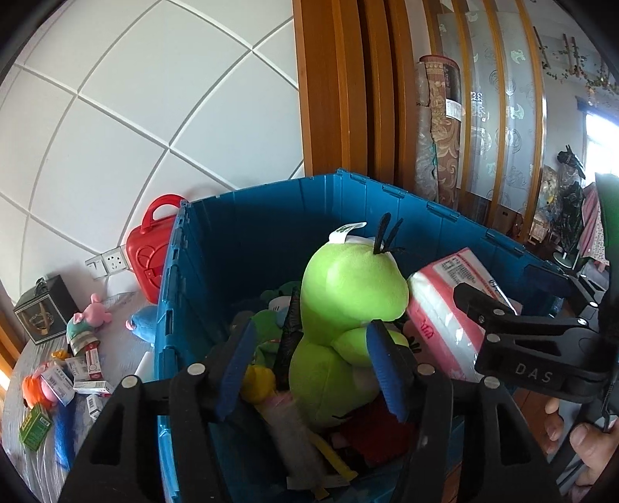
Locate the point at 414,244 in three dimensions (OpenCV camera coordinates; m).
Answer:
(0.185, -0.014, 0.394)

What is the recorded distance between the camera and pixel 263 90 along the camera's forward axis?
646mm

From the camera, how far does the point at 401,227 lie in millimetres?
418

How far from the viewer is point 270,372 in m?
0.265

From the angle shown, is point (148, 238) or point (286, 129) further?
point (286, 129)

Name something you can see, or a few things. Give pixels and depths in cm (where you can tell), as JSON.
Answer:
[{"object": "red case", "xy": [151, 252], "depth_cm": 53.3}, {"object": "white panelled wall", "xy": [116, 116]}, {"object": "green plush toy", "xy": [348, 302], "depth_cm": 19.4}]

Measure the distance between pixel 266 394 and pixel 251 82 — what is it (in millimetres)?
821

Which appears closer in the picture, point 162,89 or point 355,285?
point 355,285

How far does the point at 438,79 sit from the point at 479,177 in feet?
1.910

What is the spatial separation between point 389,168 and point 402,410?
2.988ft

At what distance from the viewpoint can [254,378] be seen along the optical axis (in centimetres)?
25.0

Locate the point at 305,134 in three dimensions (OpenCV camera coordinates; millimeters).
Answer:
(-14, -377, 704)

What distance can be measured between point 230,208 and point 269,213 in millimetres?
95

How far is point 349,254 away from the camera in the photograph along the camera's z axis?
204 millimetres

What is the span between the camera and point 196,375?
0.069 m

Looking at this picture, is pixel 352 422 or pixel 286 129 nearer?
pixel 352 422

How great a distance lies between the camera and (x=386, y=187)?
0.437 metres

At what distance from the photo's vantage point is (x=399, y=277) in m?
0.191
